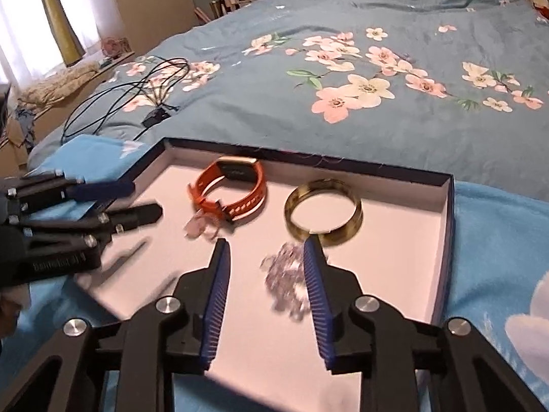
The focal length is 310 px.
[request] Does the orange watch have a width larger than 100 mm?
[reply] nope
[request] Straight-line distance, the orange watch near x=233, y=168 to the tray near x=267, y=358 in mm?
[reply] 175
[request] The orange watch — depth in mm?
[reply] 292
